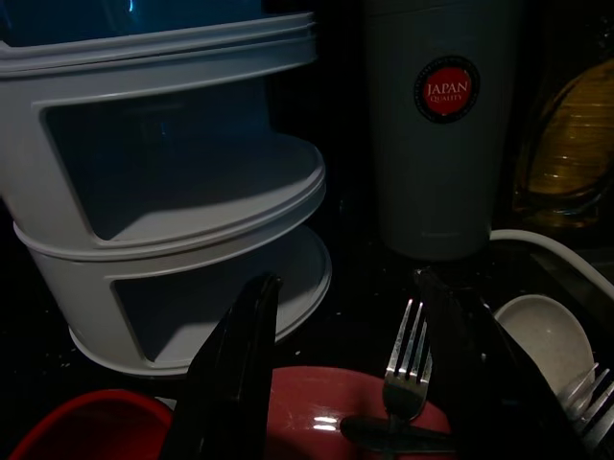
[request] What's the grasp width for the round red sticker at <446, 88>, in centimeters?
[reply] 4.4 centimetres
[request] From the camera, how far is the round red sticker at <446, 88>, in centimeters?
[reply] 27.7 centimetres
